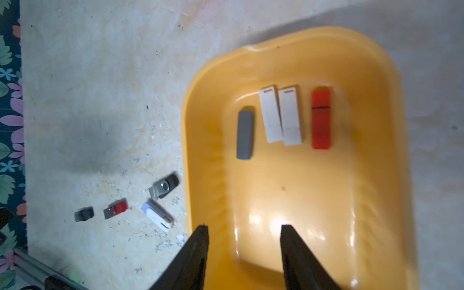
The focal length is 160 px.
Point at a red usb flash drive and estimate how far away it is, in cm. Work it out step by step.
Location: (321, 94)
Edges: (320, 88), (321, 148)
Apparent size = sqrt((321 - 320)^2 + (148 - 88)^2) = 60 px
Actual size: about 5.6 cm
Depth = focal length * actual size / apparent size = 160 * 5.6 / 60 = 14.9 cm
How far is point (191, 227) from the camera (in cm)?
15.5
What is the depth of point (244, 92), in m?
0.19
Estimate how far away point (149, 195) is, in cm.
26.9
